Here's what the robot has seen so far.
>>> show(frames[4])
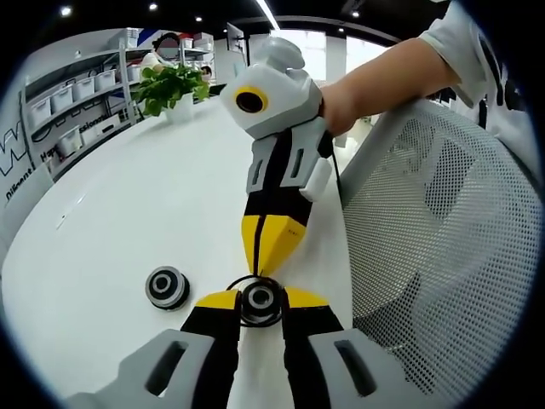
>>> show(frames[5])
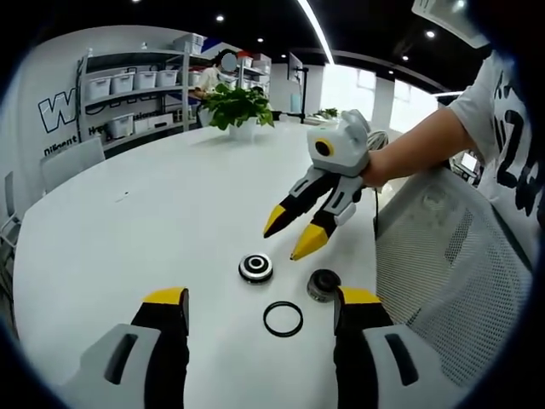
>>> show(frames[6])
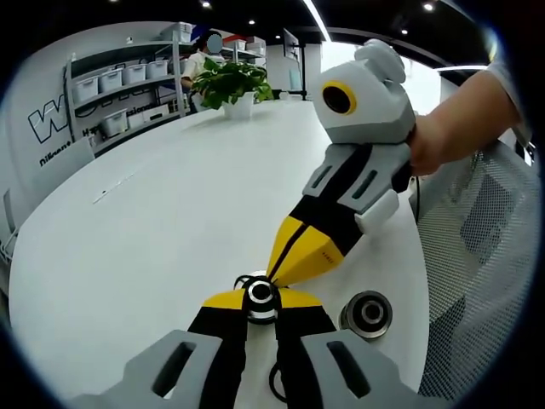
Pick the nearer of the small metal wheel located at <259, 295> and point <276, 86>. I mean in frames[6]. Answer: The small metal wheel located at <259, 295>.
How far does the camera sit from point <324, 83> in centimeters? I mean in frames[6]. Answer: 10.1 cm.
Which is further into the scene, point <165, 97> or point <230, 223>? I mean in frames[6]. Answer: Point <165, 97>.
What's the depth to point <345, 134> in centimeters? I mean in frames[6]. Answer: 12.8 cm.
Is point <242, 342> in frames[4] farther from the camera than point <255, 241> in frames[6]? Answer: No.
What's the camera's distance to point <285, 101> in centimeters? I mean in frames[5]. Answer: 430.7 cm.
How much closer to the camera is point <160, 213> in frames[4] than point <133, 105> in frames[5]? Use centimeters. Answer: 145.1 cm.
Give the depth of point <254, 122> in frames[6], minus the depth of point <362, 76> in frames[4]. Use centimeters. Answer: 49.7 cm.
